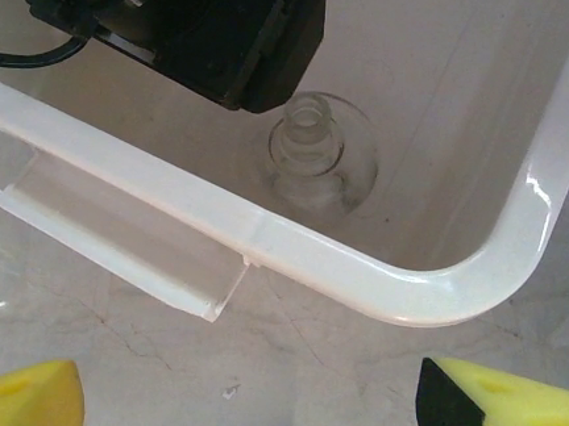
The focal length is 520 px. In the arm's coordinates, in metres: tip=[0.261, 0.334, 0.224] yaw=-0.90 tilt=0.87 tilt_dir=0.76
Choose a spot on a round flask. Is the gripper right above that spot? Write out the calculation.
Round flask: pixel (319, 147)
Where the gripper would land: (292, 406)
Error right in the image: about 0.022 m
Error up in the image: about 0.114 m
Image right, in the arm's axes = (cos(yaw), sin(yaw)) = (cos(-0.90), sin(-0.90)) = (0.622, -0.783)
Image up, in the arm's axes = (-sin(yaw), cos(yaw)) = (0.783, 0.622)
Move = error right * image right + error up * image up = 0.022 * (0.622, -0.783) + 0.114 * (0.783, 0.622) = (0.103, 0.054) m
New position = tip + move = (0.261, 0.334) + (0.103, 0.054) = (0.364, 0.388) m
Length of the move = sqrt(0.103^2 + 0.054^2) = 0.116 m
Lined up (within 0.02 m)? 0.116 >= 0.02, so no
